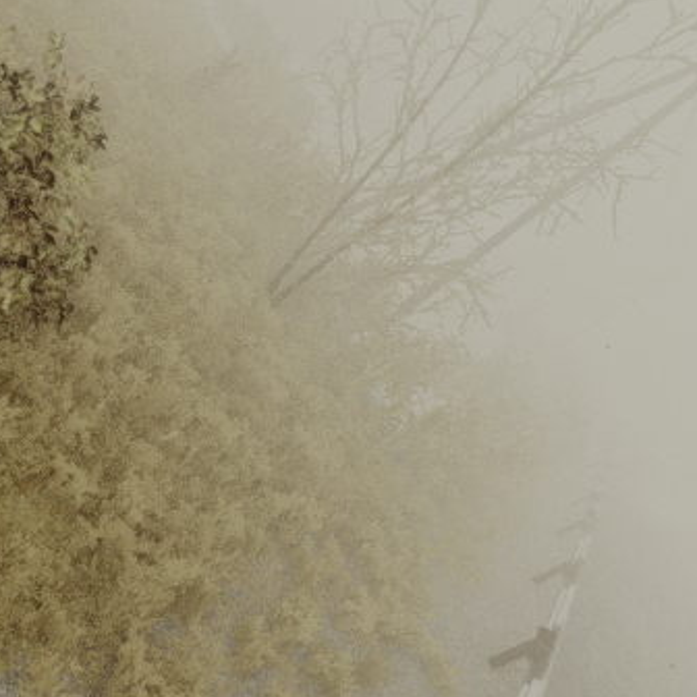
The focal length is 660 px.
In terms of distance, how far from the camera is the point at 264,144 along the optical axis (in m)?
19.6

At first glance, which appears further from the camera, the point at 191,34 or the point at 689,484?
the point at 689,484

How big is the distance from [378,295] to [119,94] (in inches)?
289

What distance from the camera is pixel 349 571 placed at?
32.0ft

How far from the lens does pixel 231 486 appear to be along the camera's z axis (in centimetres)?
855

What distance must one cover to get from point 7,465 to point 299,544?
4.44 metres

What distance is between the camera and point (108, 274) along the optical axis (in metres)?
8.53

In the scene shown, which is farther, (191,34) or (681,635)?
(681,635)

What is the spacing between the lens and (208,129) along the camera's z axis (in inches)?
575

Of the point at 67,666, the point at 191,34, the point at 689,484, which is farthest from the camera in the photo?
the point at 689,484

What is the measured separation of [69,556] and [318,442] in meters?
5.28

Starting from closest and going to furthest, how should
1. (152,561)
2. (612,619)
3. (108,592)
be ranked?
1. (108,592)
2. (152,561)
3. (612,619)

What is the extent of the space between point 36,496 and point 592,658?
13876 millimetres

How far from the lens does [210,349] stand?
9303mm

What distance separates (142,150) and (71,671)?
8.91m

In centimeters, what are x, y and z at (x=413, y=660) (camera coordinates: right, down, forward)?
(76, 408, 992)

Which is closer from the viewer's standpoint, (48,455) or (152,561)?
(48,455)

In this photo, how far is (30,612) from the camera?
5.08 metres

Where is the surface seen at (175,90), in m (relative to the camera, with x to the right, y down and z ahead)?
(-3.86, -5.75, 13.65)

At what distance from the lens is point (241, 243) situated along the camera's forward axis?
41.8 feet

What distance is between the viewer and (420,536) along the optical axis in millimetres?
11516
